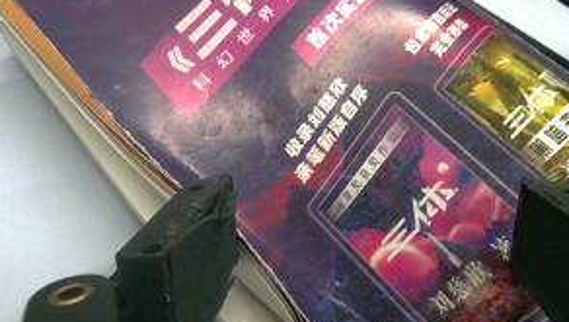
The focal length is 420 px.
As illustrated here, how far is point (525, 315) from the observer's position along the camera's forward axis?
0.359 feet

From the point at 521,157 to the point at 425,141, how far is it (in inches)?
1.34

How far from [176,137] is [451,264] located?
4.35 inches

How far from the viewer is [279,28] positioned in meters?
0.167

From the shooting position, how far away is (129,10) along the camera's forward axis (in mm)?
194

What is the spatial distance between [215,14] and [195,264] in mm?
124

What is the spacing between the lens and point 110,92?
0.179 meters

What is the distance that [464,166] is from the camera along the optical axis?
5.55 inches

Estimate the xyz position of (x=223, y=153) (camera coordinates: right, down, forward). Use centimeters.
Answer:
(-2.2, -0.3, 15.6)

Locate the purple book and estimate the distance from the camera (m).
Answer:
(388,141), 0.145 m

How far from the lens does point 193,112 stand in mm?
168

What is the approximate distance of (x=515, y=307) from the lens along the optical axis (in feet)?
0.365

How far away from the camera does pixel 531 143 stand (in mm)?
139

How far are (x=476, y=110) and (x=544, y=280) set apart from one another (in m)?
0.071

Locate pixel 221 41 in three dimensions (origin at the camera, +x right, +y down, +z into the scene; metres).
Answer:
(-0.024, -0.047, 0.172)
